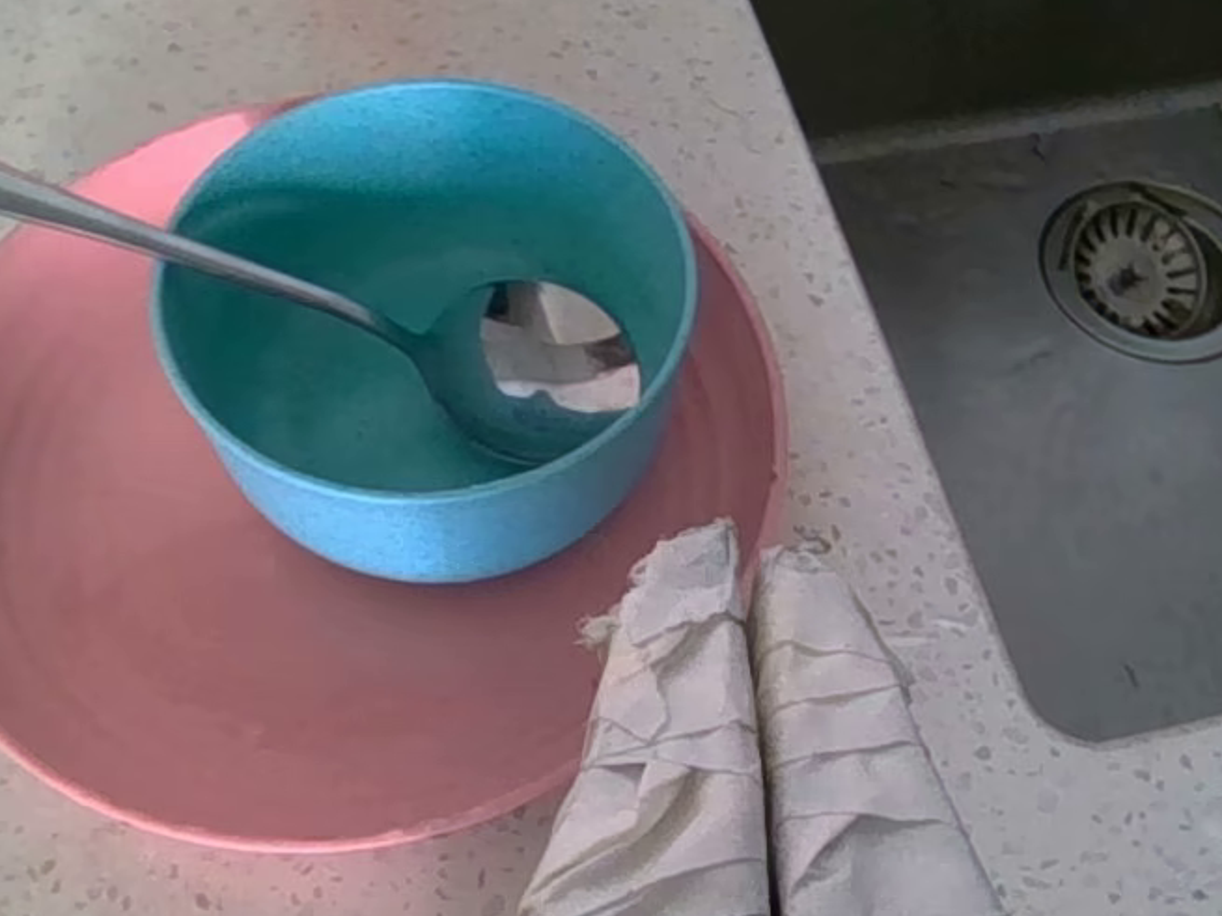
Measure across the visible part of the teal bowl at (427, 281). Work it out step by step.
True size ~ 12.0 cm
Edges: (351, 567), (481, 84)
Apparent size = sqrt((481 - 351)**2 + (567 - 84)**2) = 500 px
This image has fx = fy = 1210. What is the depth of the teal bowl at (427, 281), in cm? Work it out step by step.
Depth = focal length * true size / apparent size = 1210 * 12.0 / 500 = 29.0 cm
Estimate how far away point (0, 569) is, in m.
0.268
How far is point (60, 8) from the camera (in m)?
0.371
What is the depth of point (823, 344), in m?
0.328
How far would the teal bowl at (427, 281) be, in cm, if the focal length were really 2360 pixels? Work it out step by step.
Depth = focal length * true size / apparent size = 2360 * 12.0 / 500 = 56.6 cm
